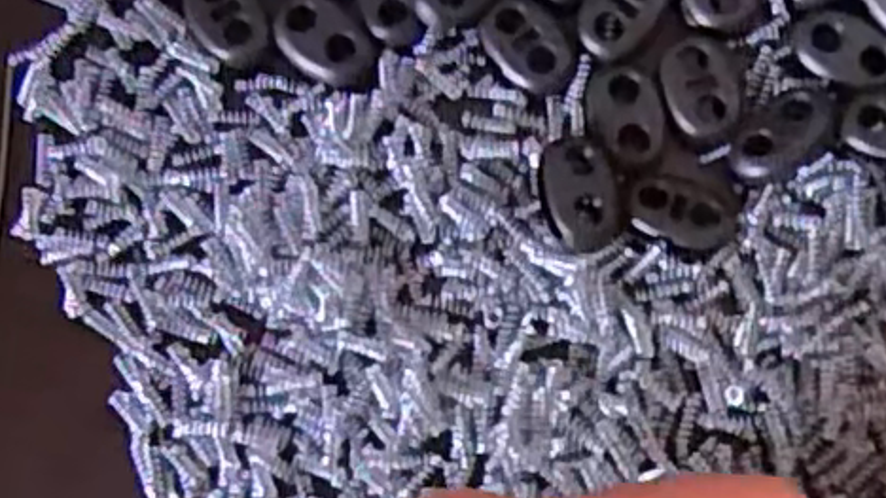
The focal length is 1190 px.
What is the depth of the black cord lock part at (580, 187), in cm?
22.5
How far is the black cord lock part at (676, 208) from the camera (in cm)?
22.4
